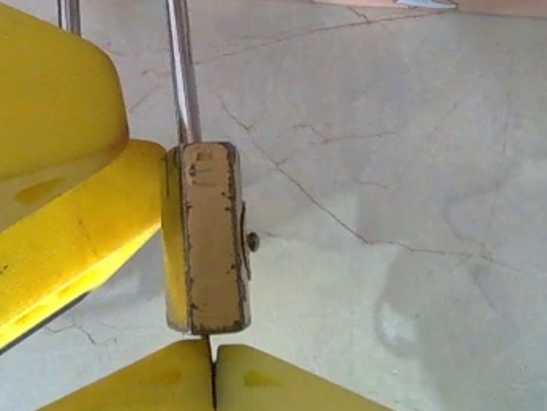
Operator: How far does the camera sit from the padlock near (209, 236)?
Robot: Depth: 8.6 cm.
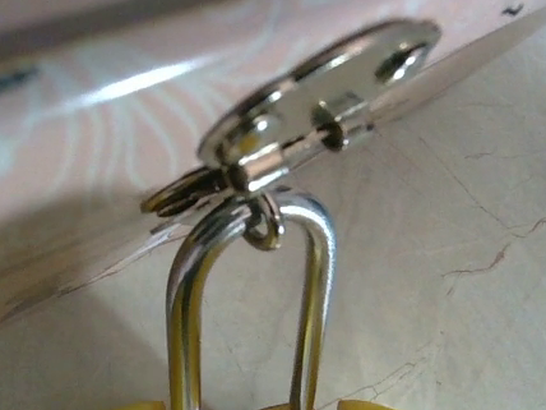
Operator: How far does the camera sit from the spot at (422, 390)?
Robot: Depth: 12.3 cm.
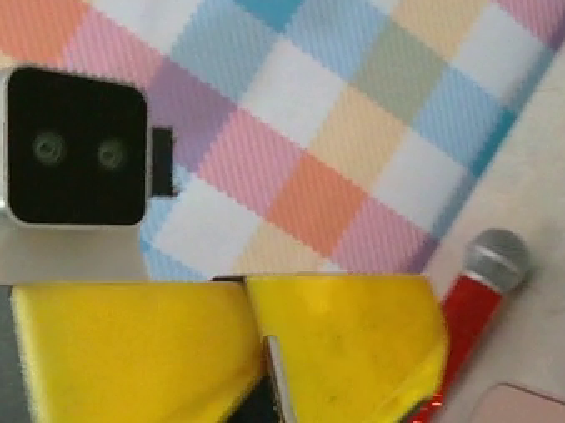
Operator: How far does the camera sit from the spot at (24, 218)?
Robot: Depth: 17.1 cm.
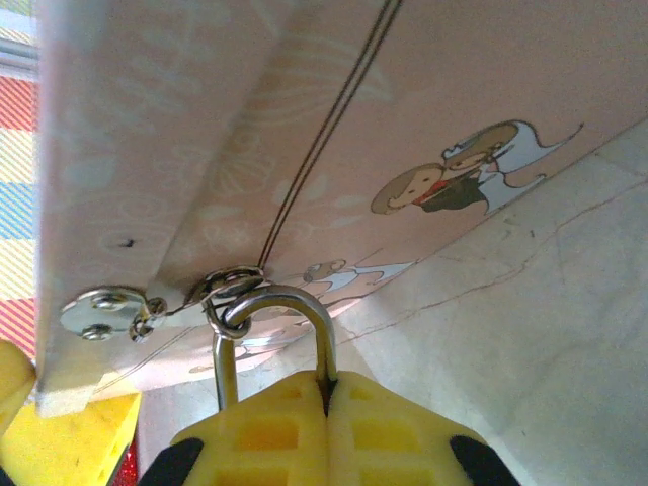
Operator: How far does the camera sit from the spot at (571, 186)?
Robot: Depth: 7.8 cm.
